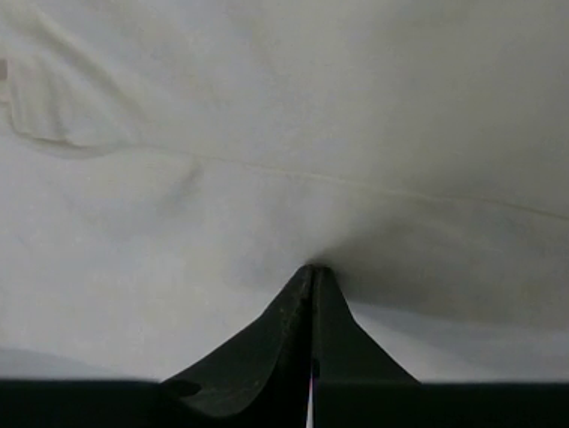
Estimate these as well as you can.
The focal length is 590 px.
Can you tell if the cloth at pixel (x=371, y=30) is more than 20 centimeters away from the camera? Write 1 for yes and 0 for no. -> 0
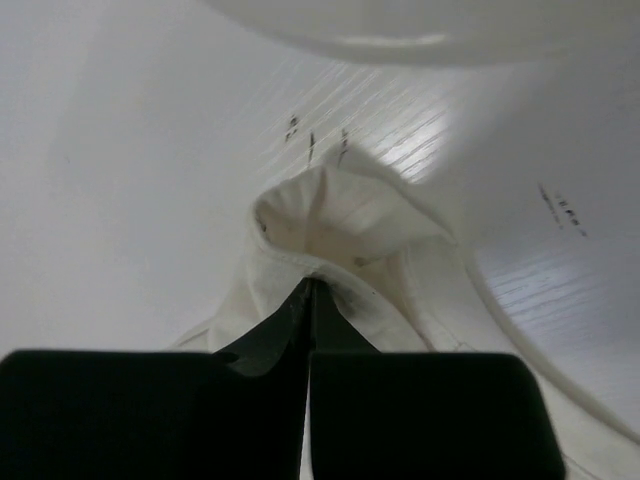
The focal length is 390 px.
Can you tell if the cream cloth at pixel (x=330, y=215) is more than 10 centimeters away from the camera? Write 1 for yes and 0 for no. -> 1
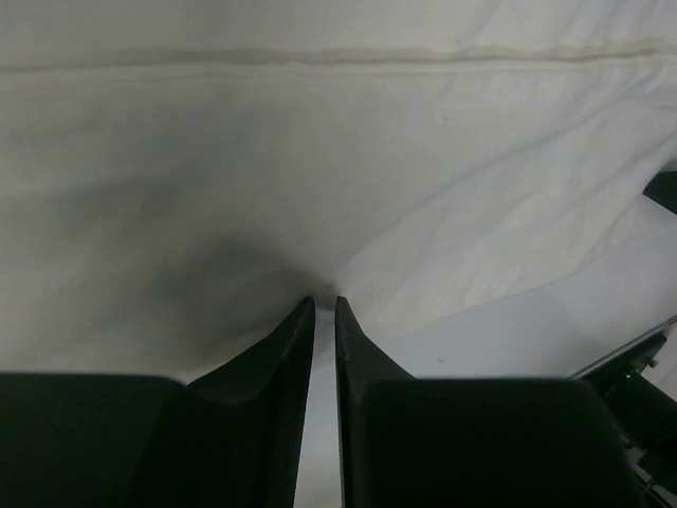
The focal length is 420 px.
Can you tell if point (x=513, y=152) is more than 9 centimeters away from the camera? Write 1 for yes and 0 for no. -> 1
